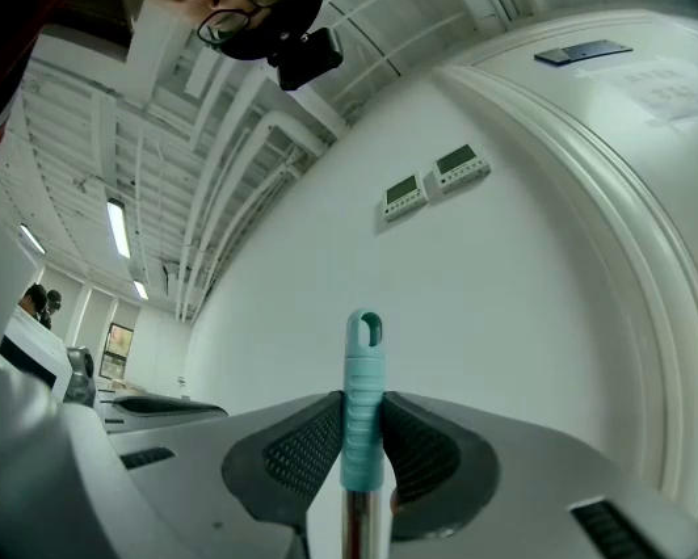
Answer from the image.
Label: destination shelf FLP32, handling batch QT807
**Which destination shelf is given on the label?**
The destination shelf is FLP32.

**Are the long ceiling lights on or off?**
On

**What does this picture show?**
A gripper holds the end of a pole upright in a white room with exposed ceiling pipes, two control panels on the wall and a person partly visible at the top.

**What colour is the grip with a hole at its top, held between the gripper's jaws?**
Teal or light turquoise

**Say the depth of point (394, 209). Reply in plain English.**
Along the camera's viewing axis, point (394, 209) is 13.9 inches out.

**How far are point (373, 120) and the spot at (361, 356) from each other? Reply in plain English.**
A straight line from point (373, 120) to the spot at (361, 356) would be 38.2 inches long.

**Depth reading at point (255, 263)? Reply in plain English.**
Point (255, 263) has a depth from the camera of 42.0 inches.

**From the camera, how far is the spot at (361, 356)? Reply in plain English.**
The camera sees the spot at (361, 356) at a depth of 4.0 inches.

